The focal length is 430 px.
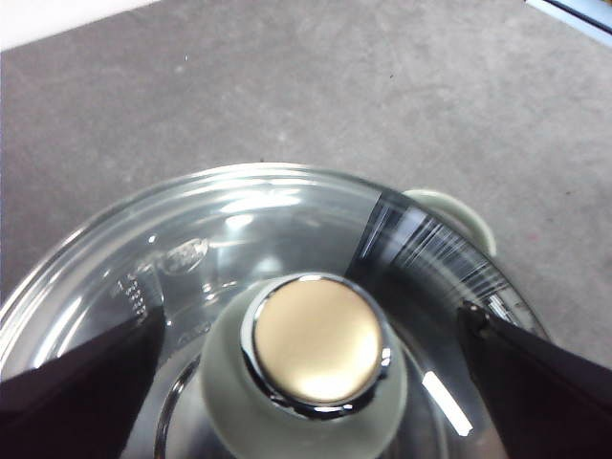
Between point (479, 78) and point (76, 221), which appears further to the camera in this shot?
point (479, 78)

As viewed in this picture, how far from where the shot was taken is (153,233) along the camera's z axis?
0.701 ft

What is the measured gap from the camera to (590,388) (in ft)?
0.269

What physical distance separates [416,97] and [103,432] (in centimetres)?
51.8

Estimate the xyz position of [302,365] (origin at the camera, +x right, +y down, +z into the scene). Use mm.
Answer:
(-3, 41, 130)

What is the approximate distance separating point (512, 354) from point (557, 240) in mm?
382

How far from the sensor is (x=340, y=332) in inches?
5.41

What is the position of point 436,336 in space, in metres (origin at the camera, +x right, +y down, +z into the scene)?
(0.069, 0.059, 0.244)

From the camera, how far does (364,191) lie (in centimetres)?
24.9

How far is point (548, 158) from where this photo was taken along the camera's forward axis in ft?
1.652

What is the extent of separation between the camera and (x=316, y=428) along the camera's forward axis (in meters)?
0.140

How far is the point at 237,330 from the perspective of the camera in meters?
0.156

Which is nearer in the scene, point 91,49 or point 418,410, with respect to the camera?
point 418,410

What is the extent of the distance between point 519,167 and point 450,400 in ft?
1.111

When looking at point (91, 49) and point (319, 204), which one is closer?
point (319, 204)

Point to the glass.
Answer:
[238, 219]

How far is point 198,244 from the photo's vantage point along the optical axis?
9.00 inches

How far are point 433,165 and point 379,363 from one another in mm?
370
